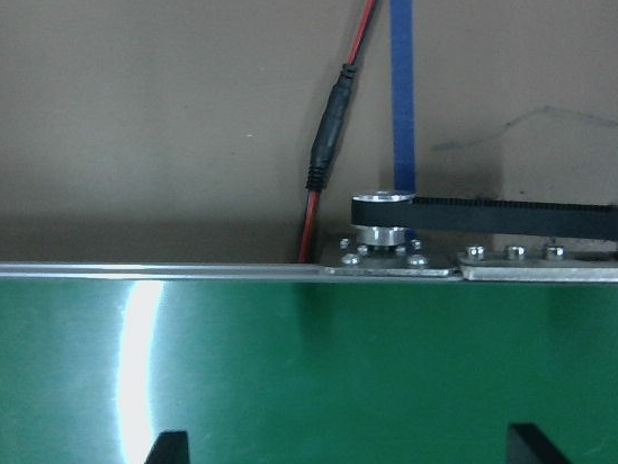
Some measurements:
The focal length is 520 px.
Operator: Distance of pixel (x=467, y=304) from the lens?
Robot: about 17.9 cm
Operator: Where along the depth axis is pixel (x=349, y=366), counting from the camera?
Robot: about 19.3 cm
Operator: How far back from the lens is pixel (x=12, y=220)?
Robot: about 27.8 cm
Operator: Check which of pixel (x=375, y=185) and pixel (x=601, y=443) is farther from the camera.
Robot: pixel (x=375, y=185)
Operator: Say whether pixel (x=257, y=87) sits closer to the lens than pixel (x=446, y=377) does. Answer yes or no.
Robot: no
